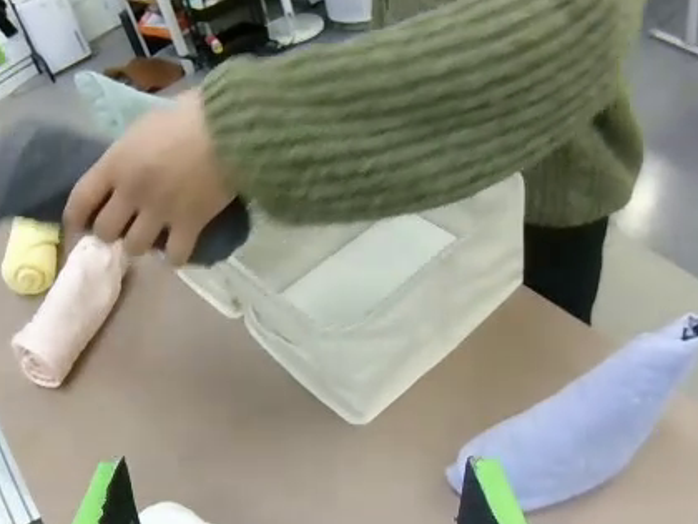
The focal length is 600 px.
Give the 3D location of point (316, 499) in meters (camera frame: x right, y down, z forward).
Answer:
(-0.029, 0.230, 0.555)

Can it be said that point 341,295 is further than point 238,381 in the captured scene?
Yes

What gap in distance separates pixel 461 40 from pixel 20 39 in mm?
4473

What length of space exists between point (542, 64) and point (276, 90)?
154 mm

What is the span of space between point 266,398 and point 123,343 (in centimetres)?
22.4

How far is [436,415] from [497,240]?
18.8 centimetres

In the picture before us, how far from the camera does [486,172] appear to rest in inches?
13.81

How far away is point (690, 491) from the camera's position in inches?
19.37

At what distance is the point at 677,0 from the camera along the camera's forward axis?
325.9 cm

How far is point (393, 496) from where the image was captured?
0.546 m

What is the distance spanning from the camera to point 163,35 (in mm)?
3355

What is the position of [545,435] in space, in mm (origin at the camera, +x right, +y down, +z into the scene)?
(166, 140, 470)

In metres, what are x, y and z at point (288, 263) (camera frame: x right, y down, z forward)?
(-0.073, 0.002, 0.729)

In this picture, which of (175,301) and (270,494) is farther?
(175,301)

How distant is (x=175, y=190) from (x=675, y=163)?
2396 mm

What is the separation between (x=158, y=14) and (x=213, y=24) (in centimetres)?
40.6

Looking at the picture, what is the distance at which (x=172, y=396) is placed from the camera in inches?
26.23

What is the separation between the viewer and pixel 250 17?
3.295 meters

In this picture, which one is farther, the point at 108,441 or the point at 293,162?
the point at 108,441

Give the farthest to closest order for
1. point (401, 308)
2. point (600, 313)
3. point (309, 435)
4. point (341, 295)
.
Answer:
point (600, 313) → point (341, 295) → point (309, 435) → point (401, 308)

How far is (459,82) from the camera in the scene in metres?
0.319

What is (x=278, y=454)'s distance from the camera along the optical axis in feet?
1.954

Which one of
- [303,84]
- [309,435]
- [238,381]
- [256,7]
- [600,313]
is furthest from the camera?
[256,7]
